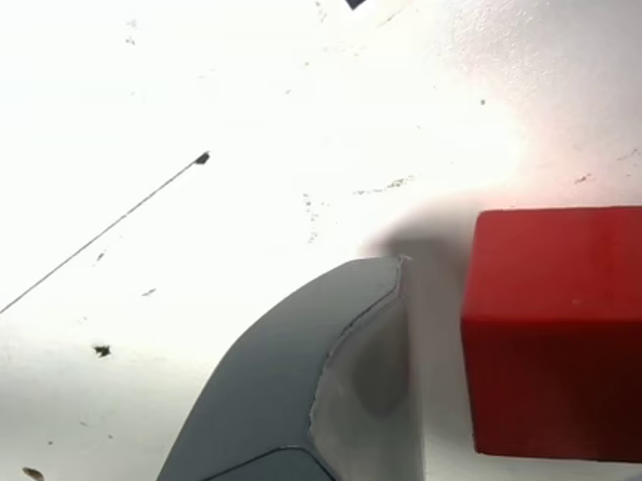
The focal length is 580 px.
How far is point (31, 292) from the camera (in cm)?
18.3
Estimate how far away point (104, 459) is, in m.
0.239
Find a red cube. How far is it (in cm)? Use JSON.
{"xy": [574, 308], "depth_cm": 10.2}
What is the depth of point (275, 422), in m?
0.079
